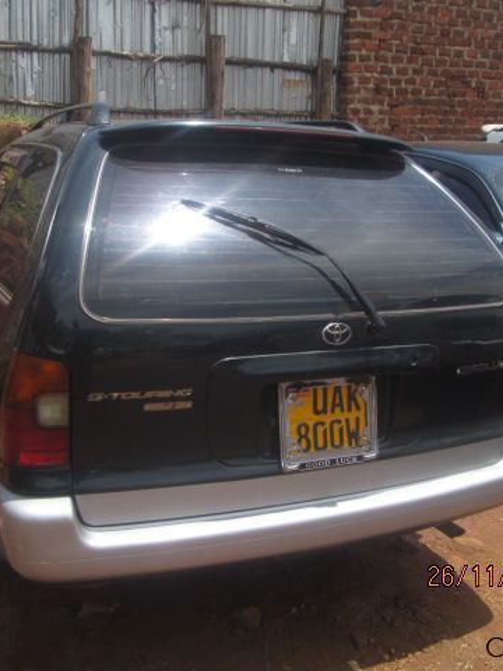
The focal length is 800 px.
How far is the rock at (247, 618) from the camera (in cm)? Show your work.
Opposite edges: (233, 618), (261, 618)
Actual span ≈ 10.4 cm
Span in pixels = 261 - 233 = 28 px
Depth = focal length · actual span / span in pixels = 800 · 10.4 / 28 = 297.1 cm
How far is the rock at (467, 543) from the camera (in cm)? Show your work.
Opposite edges: (454, 538), (484, 547)
Actual span ≈ 13.8 cm
Span in pixels = √((484 - 454)² + (547 - 538)²) = 31 px
Depth = focal length · actual span / span in pixels = 800 · 13.8 / 31 = 356.1 cm
